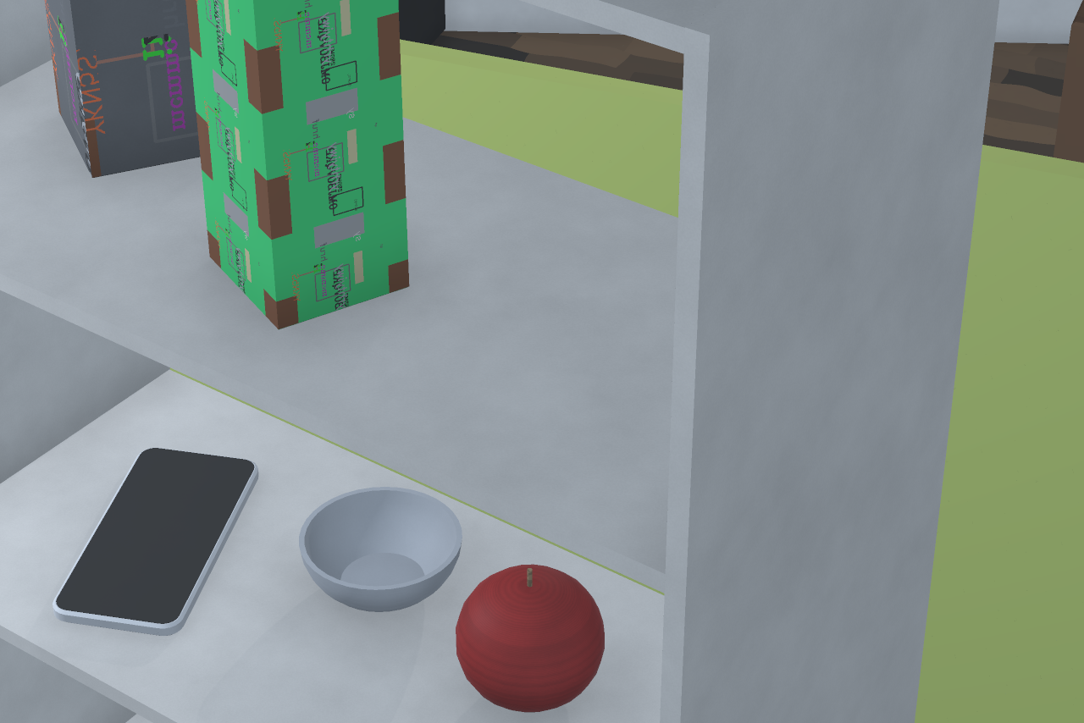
Between the surface at (113, 718) and the phone near (157, 542), the distance is twenty-seven centimetres.
The surface at (765, 349) has a depth from the camera of ninety-three centimetres.
The depth of the surface at (257, 85) is one hundred two centimetres.
The segment joining the bowl near (380, 547) and the surface at (257, 85) has a length of thirty-eight centimetres.
Of the surface at (495, 521) and the surface at (284, 144), nearest the camera position is the surface at (284, 144).
Out of the phone near (157, 542) and the surface at (113, 718), closest to the camera is the phone near (157, 542).
